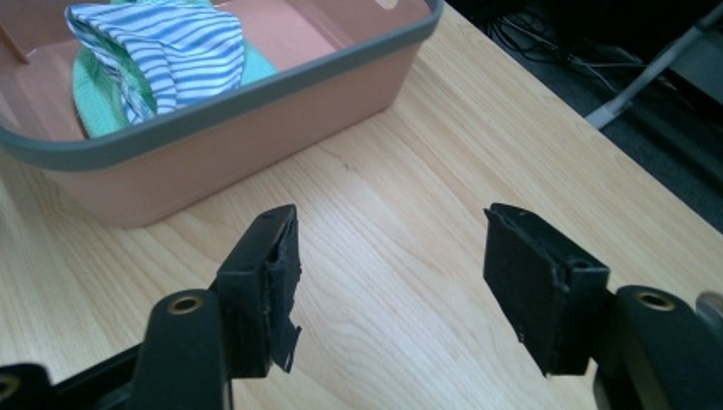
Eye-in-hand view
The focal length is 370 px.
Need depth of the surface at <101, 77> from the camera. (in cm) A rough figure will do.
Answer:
26 cm
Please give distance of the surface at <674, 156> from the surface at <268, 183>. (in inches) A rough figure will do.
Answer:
69 in
